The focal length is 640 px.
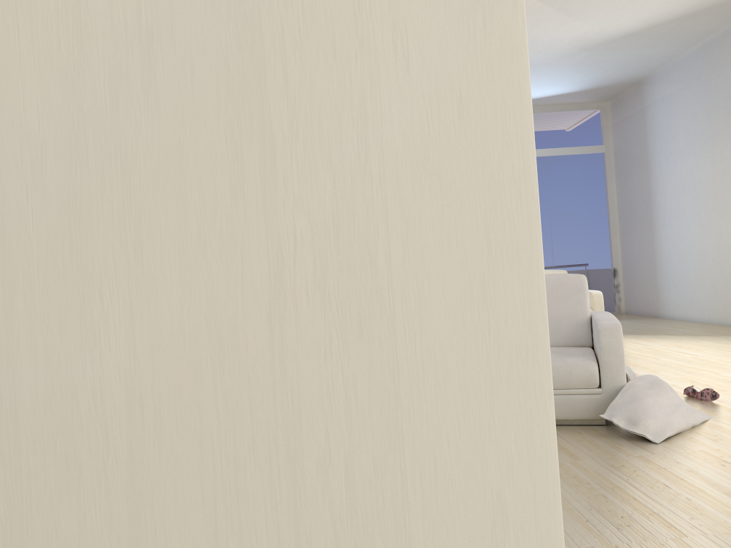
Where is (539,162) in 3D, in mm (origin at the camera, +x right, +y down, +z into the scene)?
(2932, -1881, 10837)

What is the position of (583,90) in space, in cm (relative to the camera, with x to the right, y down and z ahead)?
(338, -285, 1000)

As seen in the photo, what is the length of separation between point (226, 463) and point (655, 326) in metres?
8.79

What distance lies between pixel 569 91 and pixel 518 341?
10.2 meters

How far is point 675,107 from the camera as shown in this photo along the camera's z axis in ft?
29.1

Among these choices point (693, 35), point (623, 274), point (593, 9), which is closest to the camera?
point (593, 9)

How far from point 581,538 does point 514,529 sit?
1.71 metres

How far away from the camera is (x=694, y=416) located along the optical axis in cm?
349

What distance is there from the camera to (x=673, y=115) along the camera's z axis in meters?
8.92

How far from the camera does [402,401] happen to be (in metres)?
0.66

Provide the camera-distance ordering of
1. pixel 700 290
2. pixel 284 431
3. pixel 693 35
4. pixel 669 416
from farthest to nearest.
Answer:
pixel 700 290
pixel 693 35
pixel 669 416
pixel 284 431

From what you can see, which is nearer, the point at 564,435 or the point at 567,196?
the point at 564,435

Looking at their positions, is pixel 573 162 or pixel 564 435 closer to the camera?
pixel 564 435

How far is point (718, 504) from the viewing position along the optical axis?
237 centimetres

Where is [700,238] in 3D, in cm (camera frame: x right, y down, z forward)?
(441, -47, 847)

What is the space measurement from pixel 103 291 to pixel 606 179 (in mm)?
11229

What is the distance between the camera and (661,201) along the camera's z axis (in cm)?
940

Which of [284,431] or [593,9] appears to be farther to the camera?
[593,9]

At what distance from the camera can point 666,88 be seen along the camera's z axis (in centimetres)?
906

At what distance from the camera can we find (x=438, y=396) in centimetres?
67

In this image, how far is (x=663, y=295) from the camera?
955 cm

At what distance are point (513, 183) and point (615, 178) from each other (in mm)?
11053

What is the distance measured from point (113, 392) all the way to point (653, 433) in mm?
3181
